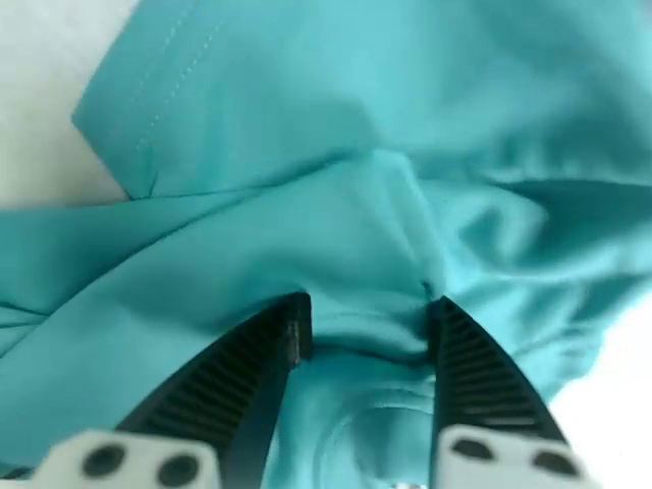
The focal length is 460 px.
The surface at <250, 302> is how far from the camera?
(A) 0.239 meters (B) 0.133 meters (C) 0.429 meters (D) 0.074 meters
B
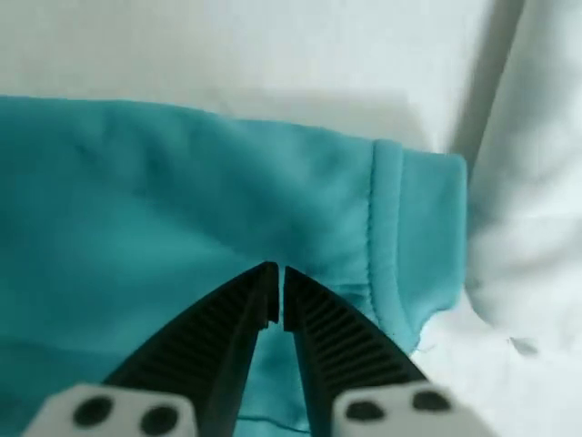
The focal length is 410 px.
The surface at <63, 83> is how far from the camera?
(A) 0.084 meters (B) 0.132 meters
B
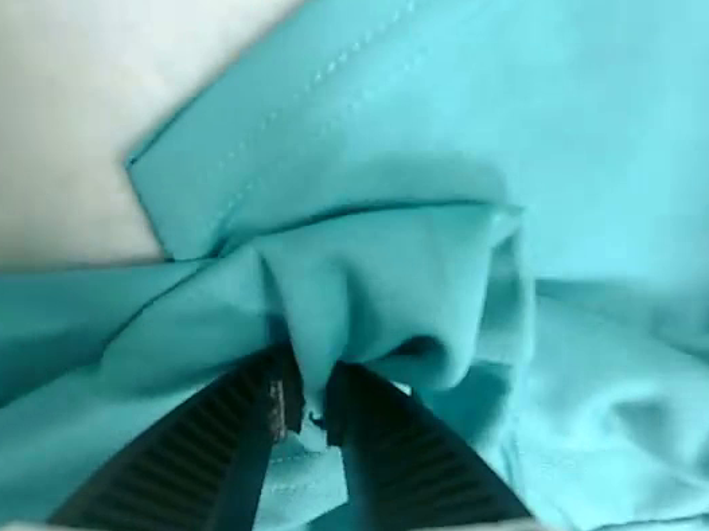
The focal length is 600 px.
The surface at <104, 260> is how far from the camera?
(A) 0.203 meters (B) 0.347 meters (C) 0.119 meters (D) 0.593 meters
C
